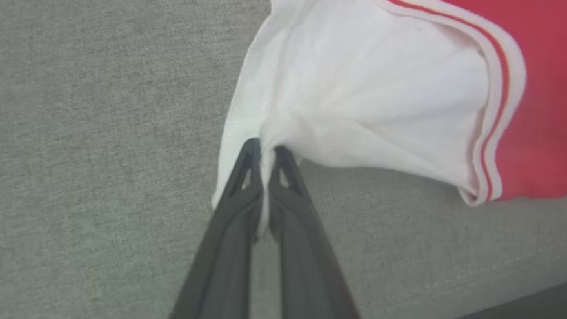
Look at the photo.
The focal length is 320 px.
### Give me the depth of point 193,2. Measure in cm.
15 centimetres

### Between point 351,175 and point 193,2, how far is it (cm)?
12 centimetres

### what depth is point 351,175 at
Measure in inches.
6 inches

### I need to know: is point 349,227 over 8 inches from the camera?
No

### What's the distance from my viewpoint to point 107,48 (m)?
0.15 metres

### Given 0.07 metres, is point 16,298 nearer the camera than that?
No

